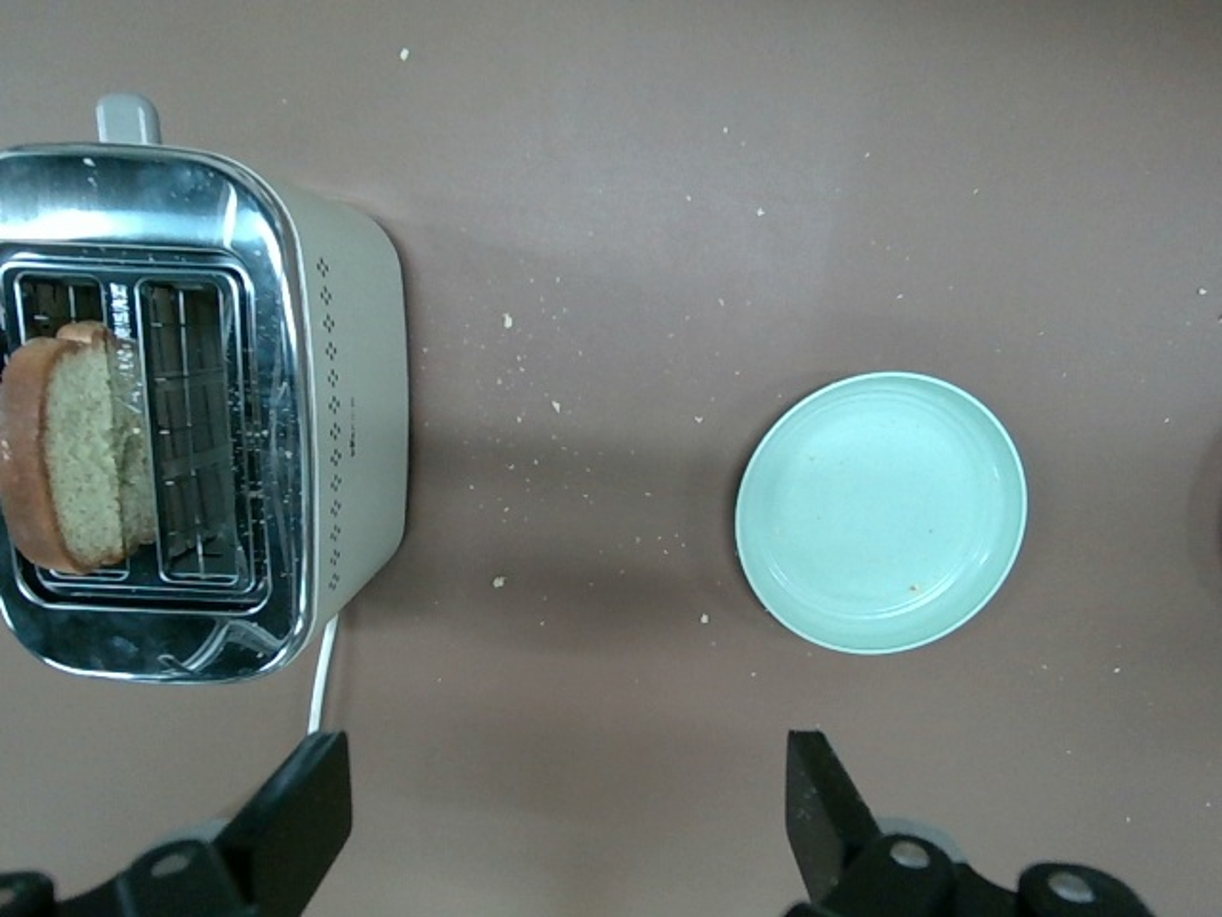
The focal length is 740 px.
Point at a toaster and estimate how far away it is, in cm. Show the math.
Location: (252, 291)
Edge pixels: (204, 153), (204, 681)
Size in pixels = 681 - 153 = 528 px
Real size ≈ 24.1 cm
Depth = focal length × real size / size in pixels = 740 × 24.1 / 528 = 33.8 cm
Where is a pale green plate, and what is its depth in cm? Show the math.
Location: (881, 520)
Edge pixels: (737, 512), (1026, 512)
Size in pixels = 1026 - 737 = 289 px
Real size ≈ 19.8 cm
Depth = focal length × real size / size in pixels = 740 × 19.8 / 289 = 50.7 cm
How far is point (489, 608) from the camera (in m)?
0.54
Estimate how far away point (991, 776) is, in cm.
56.7
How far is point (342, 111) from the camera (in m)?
0.47
